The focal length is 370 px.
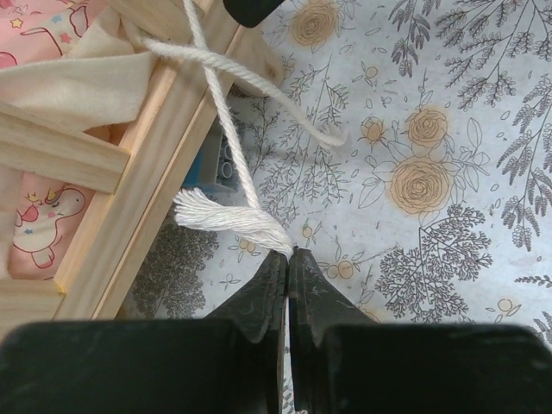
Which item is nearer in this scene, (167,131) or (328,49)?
(167,131)

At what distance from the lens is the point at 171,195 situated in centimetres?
24.1

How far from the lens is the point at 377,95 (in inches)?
10.85

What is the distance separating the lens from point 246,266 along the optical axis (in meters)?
0.307

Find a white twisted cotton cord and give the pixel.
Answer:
[229,129]

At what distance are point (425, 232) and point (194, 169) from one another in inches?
6.96

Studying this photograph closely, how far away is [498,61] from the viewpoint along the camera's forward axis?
0.771 ft

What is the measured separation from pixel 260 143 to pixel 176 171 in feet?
0.343

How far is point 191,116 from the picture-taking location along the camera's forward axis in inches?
8.91

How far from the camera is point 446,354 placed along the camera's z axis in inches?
1.20

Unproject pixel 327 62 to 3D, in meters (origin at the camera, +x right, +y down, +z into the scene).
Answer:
(0.043, -0.119, 0.303)

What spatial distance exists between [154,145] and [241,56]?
8.1 cm

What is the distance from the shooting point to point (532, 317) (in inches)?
7.92

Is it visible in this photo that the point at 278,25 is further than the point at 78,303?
Yes

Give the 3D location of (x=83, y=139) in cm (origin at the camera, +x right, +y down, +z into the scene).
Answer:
(-9.4, -3.3, 18.8)

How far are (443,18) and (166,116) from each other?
0.680 feet

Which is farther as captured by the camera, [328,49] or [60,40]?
[328,49]

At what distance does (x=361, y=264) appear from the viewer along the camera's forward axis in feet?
0.846
